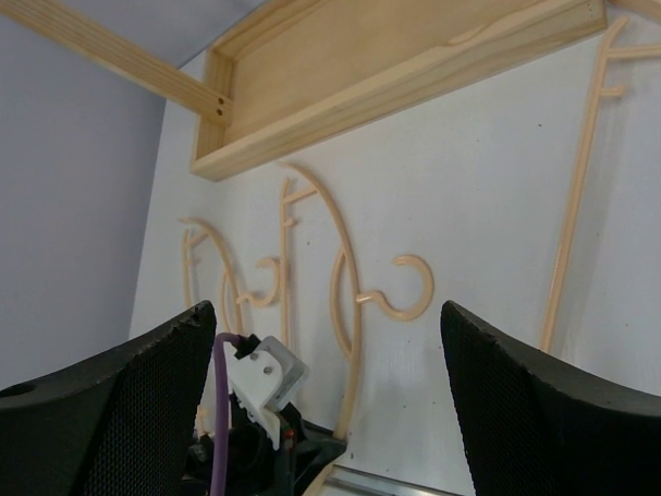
At what distance from the camera does the spot at pixel <512, 170> appear? A rough figure will do. Use a full sentence.
Relative to the camera, the spot at pixel <512, 170> sits at a depth of 37 cm.
I want to know how far the spot at pixel <272, 355> is from the camera. A rough figure will do. Use a full sentence.
The distance from the camera to the spot at pixel <272, 355> is 31 cm.
Which sits further from the lens, the spot at pixel <94, 386> or the spot at pixel <286, 281>? Use a full sentence.
In terms of distance to the camera, between the spot at pixel <286, 281> and the spot at pixel <94, 386> the larger belongs to the spot at pixel <286, 281>.
10 cm: is the spot at pixel <628, 385> farther than that from the camera?
yes
Can you tell how far the spot at pixel <338, 195> is from the camera? A rough figure will do. Use a full sentence.
The photo places the spot at pixel <338, 195> at a depth of 51 cm.
Checking: how far is the spot at pixel <278, 265> from my camera right now? A rough figure will do. Tell me briefly.
The depth of the spot at pixel <278, 265> is 56 cm.
